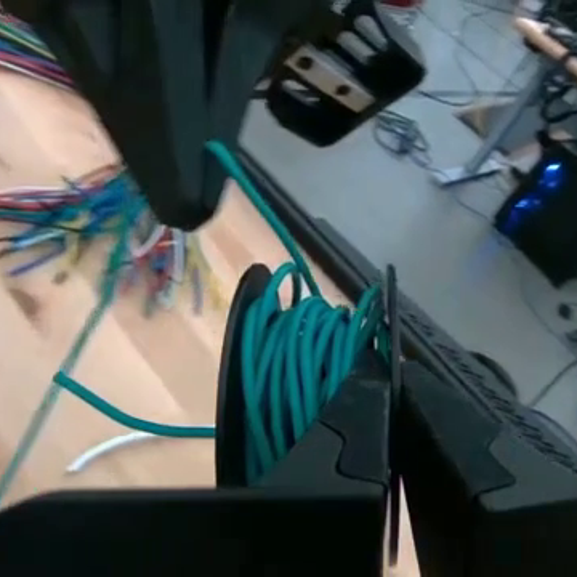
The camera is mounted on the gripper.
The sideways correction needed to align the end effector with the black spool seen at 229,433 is 3cm left.
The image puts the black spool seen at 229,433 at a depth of 10cm.
